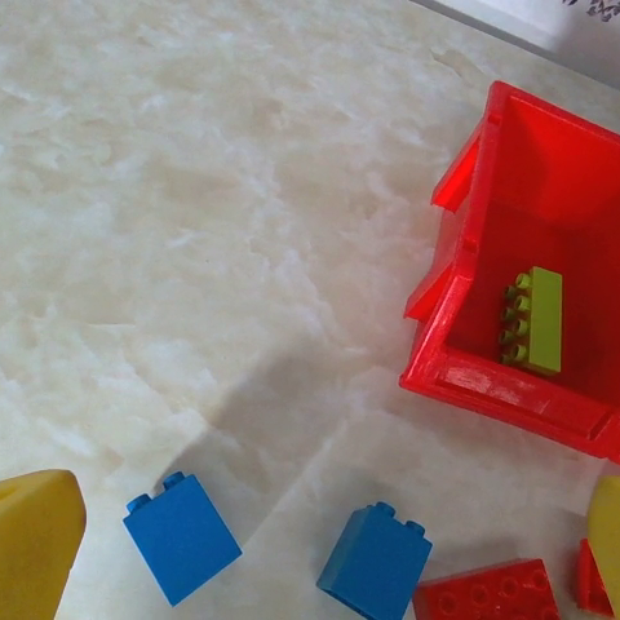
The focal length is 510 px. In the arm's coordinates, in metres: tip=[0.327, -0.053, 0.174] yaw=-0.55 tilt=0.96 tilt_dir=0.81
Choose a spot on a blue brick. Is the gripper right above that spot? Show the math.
Blue brick: pixel (182, 539)
Where the gripper would land: (243, 538)
Offset right in the picture ≈ -0.024 m
Offset up in the picture ≈ -0.002 m
Picture right, in the arm's axes = (cos(yaw), sin(yaw)) = (cos(-0.55), sin(-0.55)) = (0.853, -0.523)
Picture up, in the arm's axes = (-sin(yaw), cos(yaw)) = (0.523, 0.853)
Move = offset right × picture right + offset up × picture up = -0.024 × (0.853, -0.523) + (-0.002) × (0.523, 0.853) = (-0.022, 0.011) m
Goal = tip + move = (0.327, -0.053) + (-0.022, 0.011) = (0.305, -0.042) m
Distance to move = √((-0.022)² + 0.011²) = 0.025 m
Lined up (within 0.02 m)? 0.025 ≥ 0.02, so no
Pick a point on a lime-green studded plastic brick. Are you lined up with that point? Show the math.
Lime-green studded plastic brick: pixel (530, 336)
Where the gripper would land: (243, 538)
Offset right in the picture ≈ 0.148 m
Offset up in the picture ≈ 0.105 m
Picture right, in the arm's axes = (cos(yaw), sin(yaw)) = (cos(-0.55), sin(-0.55)) = (0.853, -0.523)
Picture up, in the arm's axes = (-sin(yaw), cos(yaw)) = (0.523, 0.853)
Move = offset right × picture right + offset up × picture up = 0.148 × (0.853, -0.523) + 0.105 × (0.523, 0.853) = (0.181, 0.012) m
Goal = tip + move = (0.327, -0.053) + (0.181, 0.012) = (0.508, -0.041) m
Distance to move = √(0.181² + 0.012²) = 0.181 m
Lined up (within 0.02 m)? 0.181 ≥ 0.02, so no
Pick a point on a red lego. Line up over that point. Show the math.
Red lego: pixel (513, 590)
Where the gripper would land: (243, 538)
Offset right in the picture ≈ 0.126 m
Offset up in the picture ≈ -0.020 m
Picture right, in the arm's axes = (cos(yaw), sin(yaw)) = (cos(-0.55), sin(-0.55)) = (0.853, -0.523)
Picture up, in the arm's axes = (-sin(yaw), cos(yaw)) = (0.523, 0.853)
Move = offset right × picture right + offset up × picture up = 0.126 × (0.853, -0.523) + (-0.020) × (0.523, 0.853) = (0.097, -0.083) m
Goal = tip + move = (0.327, -0.053) + (0.097, -0.083) = (0.424, -0.136) m
Distance to move = √(0.097² + (-0.083)²) = 0.128 m
Already lined up (within 0.02 m)? 0.128 ≥ 0.02, so no
